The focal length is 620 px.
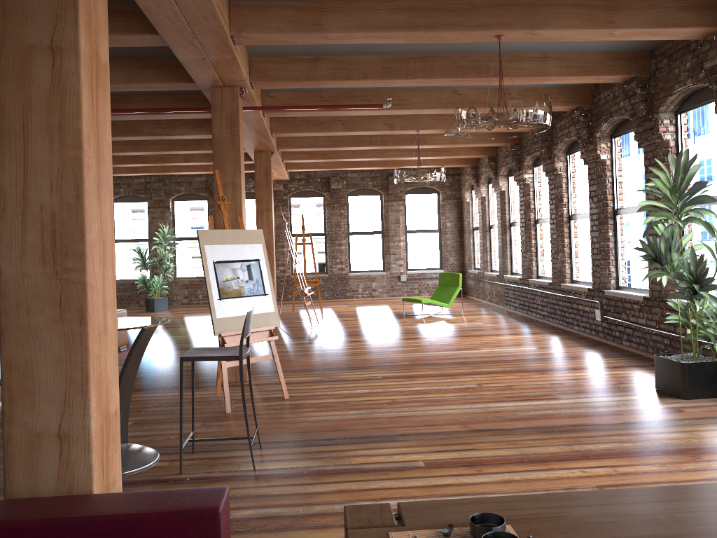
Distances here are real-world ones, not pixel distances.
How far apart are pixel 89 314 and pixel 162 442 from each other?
275 cm

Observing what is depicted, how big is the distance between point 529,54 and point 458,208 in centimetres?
941

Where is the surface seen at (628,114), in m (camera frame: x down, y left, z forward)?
(-1.47, -3.16, 7.27)

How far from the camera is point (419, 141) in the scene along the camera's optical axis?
36.2 feet

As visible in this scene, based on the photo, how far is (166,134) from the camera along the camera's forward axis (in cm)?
931

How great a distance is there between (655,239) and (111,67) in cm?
553

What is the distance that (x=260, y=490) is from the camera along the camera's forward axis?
3.52 m

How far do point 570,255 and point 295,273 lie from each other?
627 cm

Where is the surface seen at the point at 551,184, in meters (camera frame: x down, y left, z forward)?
(-0.88, -3.06, 9.85)

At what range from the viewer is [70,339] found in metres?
2.06

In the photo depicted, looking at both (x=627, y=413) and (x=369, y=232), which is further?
(x=369, y=232)

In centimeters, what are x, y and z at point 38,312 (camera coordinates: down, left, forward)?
(24, 106, 206)

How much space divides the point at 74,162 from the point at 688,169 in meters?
4.83

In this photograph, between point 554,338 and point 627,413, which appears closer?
point 627,413

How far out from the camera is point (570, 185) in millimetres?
9549

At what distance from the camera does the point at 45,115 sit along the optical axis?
2067mm

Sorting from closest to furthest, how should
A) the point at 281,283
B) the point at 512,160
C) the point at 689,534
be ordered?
the point at 689,534
the point at 512,160
the point at 281,283

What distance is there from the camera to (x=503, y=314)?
11674 mm

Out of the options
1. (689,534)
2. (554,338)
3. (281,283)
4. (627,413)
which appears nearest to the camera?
(689,534)

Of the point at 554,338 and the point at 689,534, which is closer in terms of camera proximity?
the point at 689,534

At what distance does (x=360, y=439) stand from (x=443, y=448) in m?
0.61

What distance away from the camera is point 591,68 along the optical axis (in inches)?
265

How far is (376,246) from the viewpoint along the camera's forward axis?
630 inches
